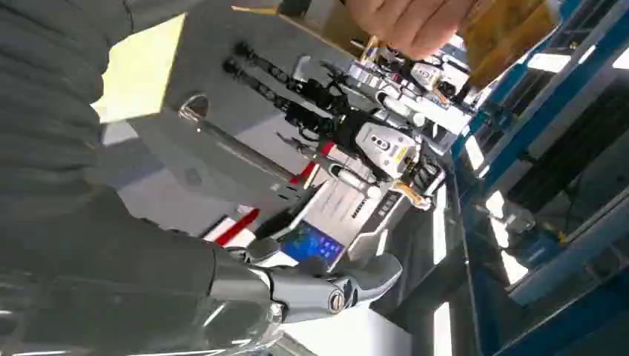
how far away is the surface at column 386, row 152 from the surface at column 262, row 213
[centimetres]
Roughly 99.5 centimetres.

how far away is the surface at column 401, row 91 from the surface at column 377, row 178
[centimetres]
Roughly 263.9 centimetres.

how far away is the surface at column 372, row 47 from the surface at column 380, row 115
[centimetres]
Roughly 59.3 centimetres.

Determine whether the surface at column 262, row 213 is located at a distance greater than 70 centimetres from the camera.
yes

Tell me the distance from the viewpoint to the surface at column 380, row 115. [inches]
It's about 91.0 inches away.

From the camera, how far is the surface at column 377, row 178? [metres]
Approximately 2.225 metres.

